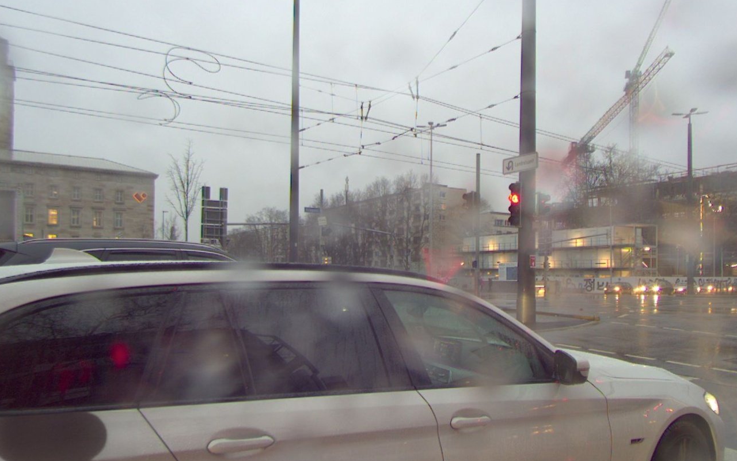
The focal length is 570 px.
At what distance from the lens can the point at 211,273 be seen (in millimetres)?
2107

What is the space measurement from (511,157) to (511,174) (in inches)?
16.9

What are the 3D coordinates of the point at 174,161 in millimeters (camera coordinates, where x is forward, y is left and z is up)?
(21501, 7385, 2511)

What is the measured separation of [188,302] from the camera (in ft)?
6.76

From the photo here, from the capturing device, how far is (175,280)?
198 centimetres

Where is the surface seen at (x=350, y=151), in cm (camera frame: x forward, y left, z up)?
(2339, 72, 309)

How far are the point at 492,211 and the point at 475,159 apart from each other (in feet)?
4.69

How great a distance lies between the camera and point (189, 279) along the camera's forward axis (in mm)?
2030

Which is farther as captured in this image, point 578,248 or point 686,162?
point 578,248

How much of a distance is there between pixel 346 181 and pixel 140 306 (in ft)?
70.9

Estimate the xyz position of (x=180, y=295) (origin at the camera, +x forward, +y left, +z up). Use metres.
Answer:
(2.03, 0.68, -0.23)

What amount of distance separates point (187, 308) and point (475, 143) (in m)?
13.9

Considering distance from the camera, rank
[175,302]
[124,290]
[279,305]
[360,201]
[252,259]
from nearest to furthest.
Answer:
1. [124,290]
2. [175,302]
3. [279,305]
4. [252,259]
5. [360,201]

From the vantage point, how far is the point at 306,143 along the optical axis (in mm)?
23271

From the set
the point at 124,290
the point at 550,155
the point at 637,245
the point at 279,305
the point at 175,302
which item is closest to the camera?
the point at 124,290

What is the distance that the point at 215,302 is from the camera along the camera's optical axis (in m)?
2.11

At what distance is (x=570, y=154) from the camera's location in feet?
47.4

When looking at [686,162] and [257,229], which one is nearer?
[257,229]

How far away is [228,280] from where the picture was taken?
208 cm

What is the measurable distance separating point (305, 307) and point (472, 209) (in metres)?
14.6

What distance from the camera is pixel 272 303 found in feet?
7.28

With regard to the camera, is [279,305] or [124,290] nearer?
[124,290]

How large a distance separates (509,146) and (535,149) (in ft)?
2.41
